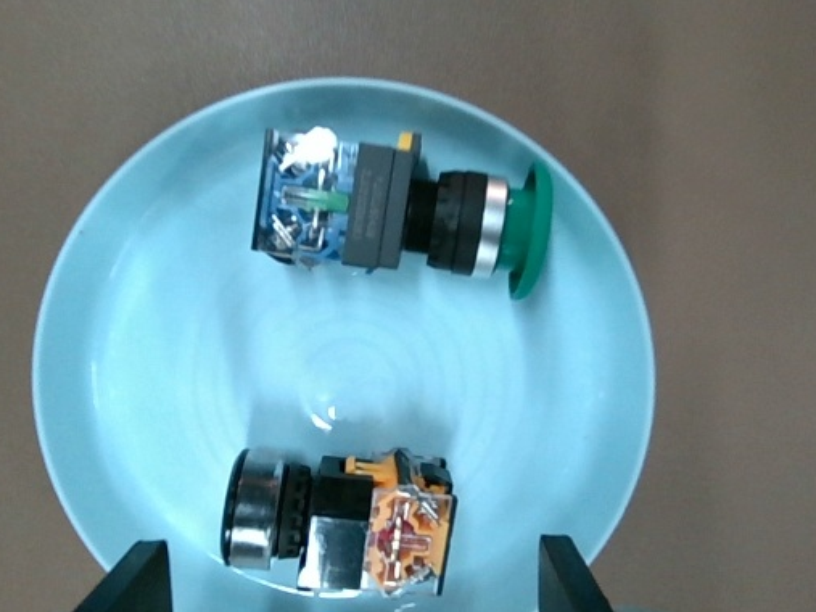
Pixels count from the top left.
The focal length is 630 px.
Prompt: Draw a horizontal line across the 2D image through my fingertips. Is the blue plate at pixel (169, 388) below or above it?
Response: The blue plate at pixel (169, 388) appears above the fingertips in the 2D image.

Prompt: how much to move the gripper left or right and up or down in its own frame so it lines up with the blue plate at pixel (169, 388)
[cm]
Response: The in-plane displacement from the gripper axis to the blue plate at pixel (169, 388) amounts to 6.4 centimetres left and 3.4 centimetres up.

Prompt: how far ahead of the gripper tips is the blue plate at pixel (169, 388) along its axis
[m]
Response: The blue plate at pixel (169, 388) is 0.042 metres ahead.

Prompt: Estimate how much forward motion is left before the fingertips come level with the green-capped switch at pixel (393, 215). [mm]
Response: Roughly 10 millimetres.

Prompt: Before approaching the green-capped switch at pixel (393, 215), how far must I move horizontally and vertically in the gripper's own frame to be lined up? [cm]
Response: The in-plane displacement from the gripper axis to the green-capped switch at pixel (393, 215) amounts to 0.9 centimetres right and 8.8 centimetres up.

